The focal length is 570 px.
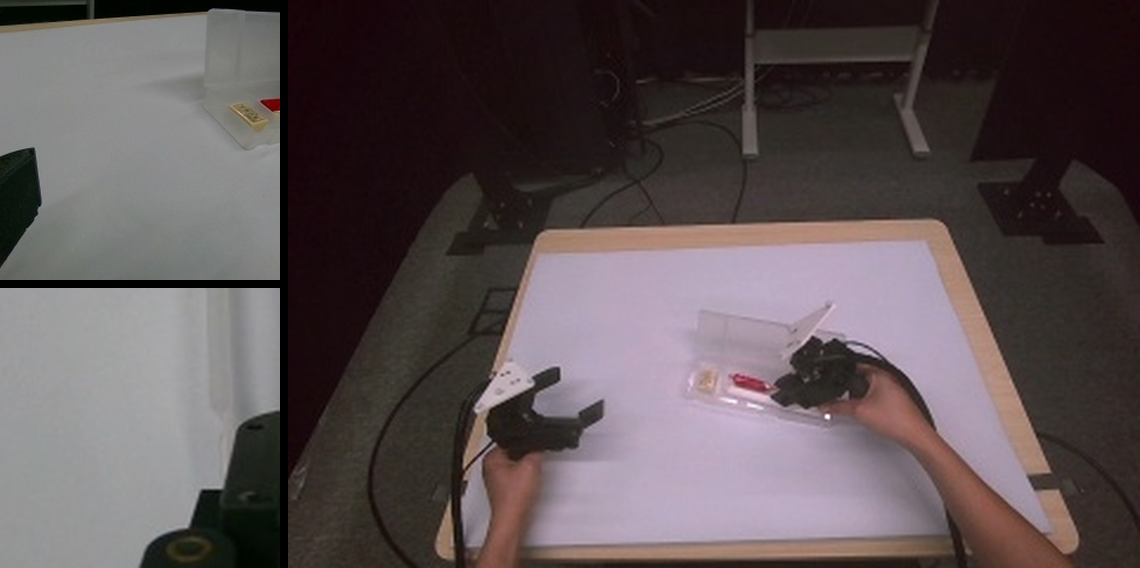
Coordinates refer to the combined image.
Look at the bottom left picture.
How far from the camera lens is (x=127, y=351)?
151 mm

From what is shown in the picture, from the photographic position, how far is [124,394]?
148mm

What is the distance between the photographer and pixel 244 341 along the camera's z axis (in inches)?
5.63

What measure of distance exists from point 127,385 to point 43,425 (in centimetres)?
2.3

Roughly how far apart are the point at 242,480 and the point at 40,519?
0.253 ft

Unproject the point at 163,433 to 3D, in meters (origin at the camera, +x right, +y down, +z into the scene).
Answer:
(0.006, 0.001, 0.142)

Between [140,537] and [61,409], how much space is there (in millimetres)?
39

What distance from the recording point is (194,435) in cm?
14.0

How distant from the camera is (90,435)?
0.483 feet

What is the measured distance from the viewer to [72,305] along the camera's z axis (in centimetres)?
15.9

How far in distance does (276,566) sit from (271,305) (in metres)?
0.089

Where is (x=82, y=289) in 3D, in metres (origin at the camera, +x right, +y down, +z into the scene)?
(-0.015, -0.037, 0.160)

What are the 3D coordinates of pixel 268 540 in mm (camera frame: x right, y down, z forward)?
(16, 14, 71)

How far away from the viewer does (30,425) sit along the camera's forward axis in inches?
6.00

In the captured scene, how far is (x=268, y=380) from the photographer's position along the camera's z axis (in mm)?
138

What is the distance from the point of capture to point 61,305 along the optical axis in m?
0.160
